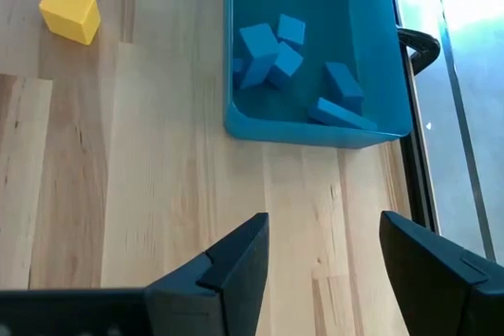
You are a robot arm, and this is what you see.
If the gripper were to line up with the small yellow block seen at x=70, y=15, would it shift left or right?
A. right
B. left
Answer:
B
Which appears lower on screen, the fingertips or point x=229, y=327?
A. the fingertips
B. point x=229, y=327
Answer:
B
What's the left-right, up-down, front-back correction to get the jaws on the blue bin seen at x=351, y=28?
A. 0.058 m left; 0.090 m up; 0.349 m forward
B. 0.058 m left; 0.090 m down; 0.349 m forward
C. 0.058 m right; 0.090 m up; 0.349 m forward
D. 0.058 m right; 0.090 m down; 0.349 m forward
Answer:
C
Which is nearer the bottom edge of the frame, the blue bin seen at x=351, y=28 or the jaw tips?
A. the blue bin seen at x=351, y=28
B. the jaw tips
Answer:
B
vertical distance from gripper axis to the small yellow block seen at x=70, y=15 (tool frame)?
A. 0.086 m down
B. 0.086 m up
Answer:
B
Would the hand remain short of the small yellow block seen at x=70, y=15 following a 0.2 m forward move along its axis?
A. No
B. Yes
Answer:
A
